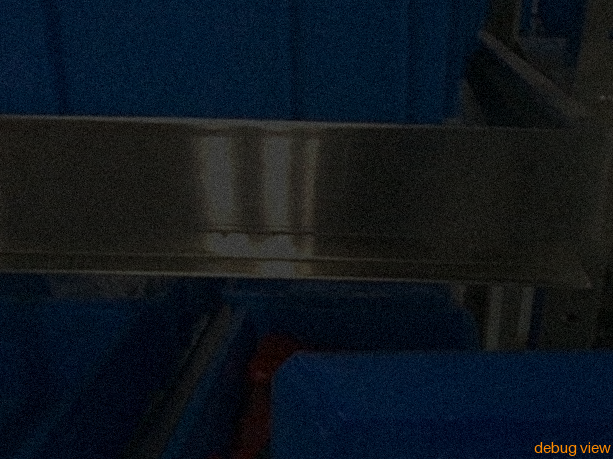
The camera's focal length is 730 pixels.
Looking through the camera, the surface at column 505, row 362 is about 0.066 m away.
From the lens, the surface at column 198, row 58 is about 0.440 m away.
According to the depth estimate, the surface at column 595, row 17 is 0.506 m from the camera.
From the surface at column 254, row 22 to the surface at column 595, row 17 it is 0.248 m.
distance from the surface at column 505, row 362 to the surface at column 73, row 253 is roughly 0.445 m
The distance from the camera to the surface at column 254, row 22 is 0.427 m.
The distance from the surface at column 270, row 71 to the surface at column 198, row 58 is 0.041 m.
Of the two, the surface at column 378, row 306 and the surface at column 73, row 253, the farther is the surface at column 378, row 306.
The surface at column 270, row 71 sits 0.436 m from the camera.
